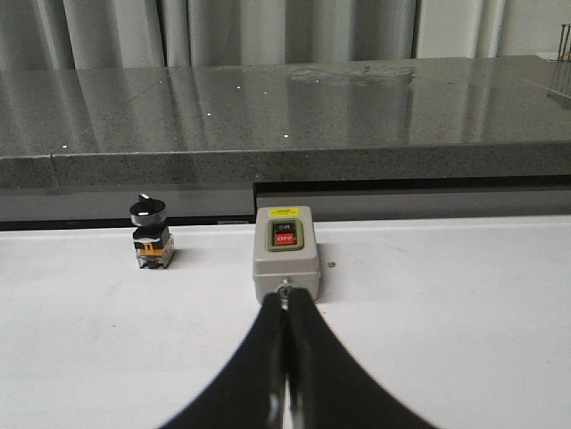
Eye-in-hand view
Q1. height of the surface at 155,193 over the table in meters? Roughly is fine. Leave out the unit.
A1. 0.04

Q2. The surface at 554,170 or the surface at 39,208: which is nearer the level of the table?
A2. surface at 39,208

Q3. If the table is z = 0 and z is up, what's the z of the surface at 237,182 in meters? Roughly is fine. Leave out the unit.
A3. 0.06

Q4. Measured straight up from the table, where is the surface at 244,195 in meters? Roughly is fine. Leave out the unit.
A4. 0.04

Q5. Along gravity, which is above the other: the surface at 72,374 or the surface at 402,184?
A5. surface at 402,184

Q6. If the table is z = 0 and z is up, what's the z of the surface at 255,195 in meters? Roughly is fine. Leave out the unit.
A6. 0.03

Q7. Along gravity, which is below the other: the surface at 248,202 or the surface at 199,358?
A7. surface at 199,358

